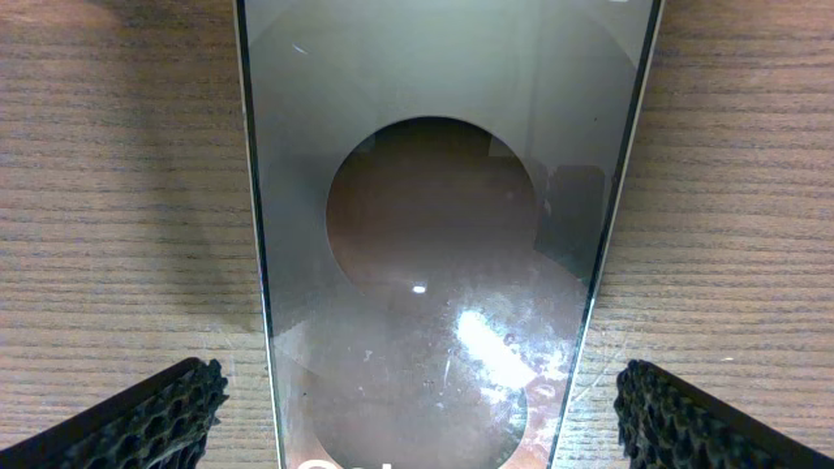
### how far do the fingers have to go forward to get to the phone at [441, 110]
~1.6 cm

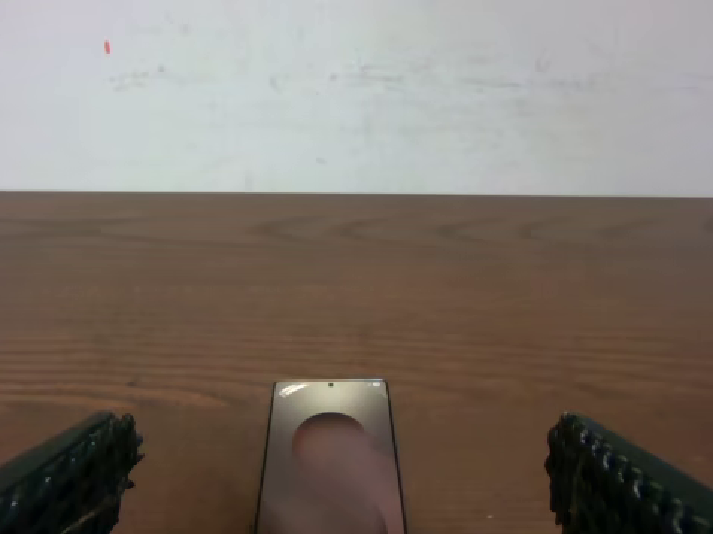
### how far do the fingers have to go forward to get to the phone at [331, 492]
~11.5 cm

